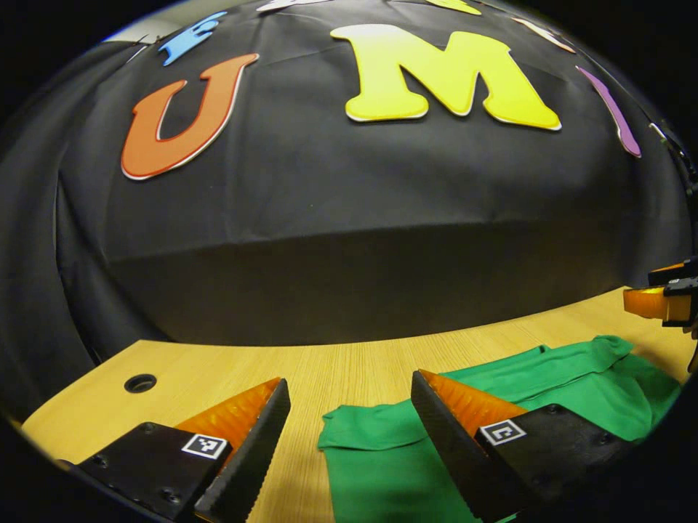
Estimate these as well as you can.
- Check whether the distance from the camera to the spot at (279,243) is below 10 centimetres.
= No.
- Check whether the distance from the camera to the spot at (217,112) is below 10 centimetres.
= No.
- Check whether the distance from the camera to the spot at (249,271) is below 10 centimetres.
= No.
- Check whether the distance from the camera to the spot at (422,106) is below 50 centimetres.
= Yes.
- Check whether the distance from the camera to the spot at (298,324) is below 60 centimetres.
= Yes.
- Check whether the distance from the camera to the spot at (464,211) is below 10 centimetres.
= No.
